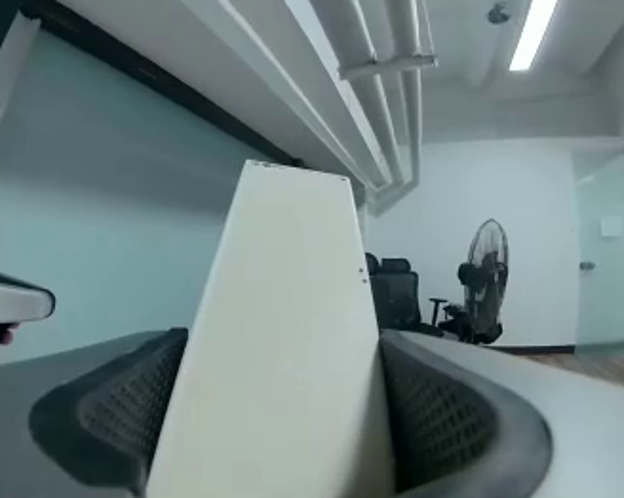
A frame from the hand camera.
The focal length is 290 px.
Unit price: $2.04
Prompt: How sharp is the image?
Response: Somewhat soft and slightly blurry.

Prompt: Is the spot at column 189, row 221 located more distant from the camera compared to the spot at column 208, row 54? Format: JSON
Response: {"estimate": true}

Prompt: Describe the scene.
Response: A gripper holds a tall, plain white box-like object upright in an indoor room. Behind it are black office chairs and a black fan near a white wall, with pale pipes running along the ceiling. A large pale blue-green panel fills the left side, and a glassy door is at the right.

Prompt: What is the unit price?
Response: The unit price is $2.04.

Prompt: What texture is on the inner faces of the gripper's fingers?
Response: They have a dark, cross-hatched grid texture.

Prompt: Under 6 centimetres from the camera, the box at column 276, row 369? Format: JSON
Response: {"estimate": false}

